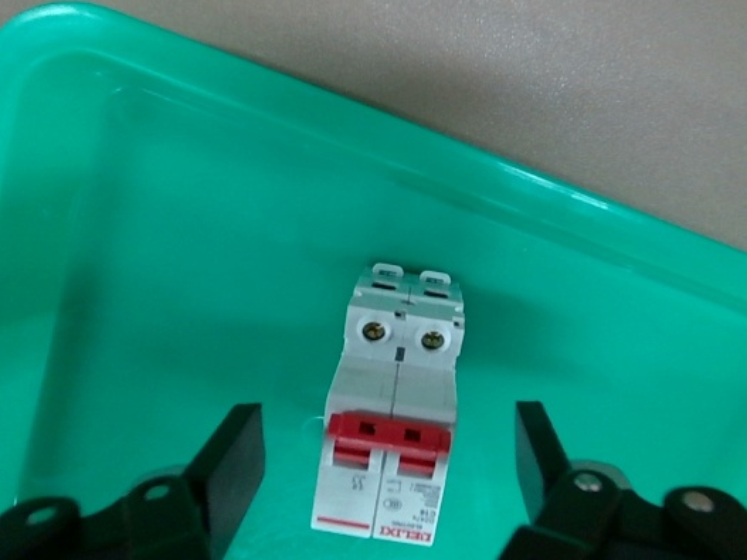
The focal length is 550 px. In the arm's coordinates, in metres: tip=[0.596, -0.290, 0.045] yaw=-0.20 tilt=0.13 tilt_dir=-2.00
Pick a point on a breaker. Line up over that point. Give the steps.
Breaker: pixel (390, 400)
Spot straight below the gripper: (388, 421)
Gap right in the picture ≈ 0.002 m
Gap up in the picture ≈ 0.016 m
Picture right, in the arm's axes = (cos(yaw), sin(yaw)) = (cos(-0.20), sin(-0.20)) = (0.980, -0.199)
Picture up, in the arm's axes = (-sin(yaw), cos(yaw)) = (0.199, 0.980)
Move = gap right × picture right + gap up × picture up = 0.002 × (0.980, -0.199) + 0.016 × (0.199, 0.980) = (0.005, 0.015) m
Goal = tip + move = (0.596, -0.290) + (0.005, 0.015) = (0.601, -0.275) m
Length of the move = √(0.005² + 0.015²) = 0.016 m
Lined up already (within 0.02 m)? 0.016 < 0.02, so yes
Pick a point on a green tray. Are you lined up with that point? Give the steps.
Green tray: pixel (183, 206)
Spot straight below the gripper: (388, 421)
Gap right in the picture ≈ -0.078 m
Gap up in the picture ≈ 0.056 m
Picture right, in the arm's axes = (cos(yaw), sin(yaw)) = (cos(-0.20), sin(-0.20)) = (0.980, -0.199)
Picture up, in the arm's axes = (-sin(yaw), cos(yaw)) = (0.199, 0.980)
Move = gap right × picture right + gap up × picture up = -0.078 × (0.980, -0.199) + 0.056 × (0.199, 0.980) = (-0.065, 0.070) m
Goal = tip + move = (0.596, -0.290) + (-0.065, 0.070) = (0.531, -0.220) m
Length of the move = √((-0.065)² + 0.070²) = 0.096 m
Lined up (within 0.02 m)? 0.096 ≥ 0.02, so no
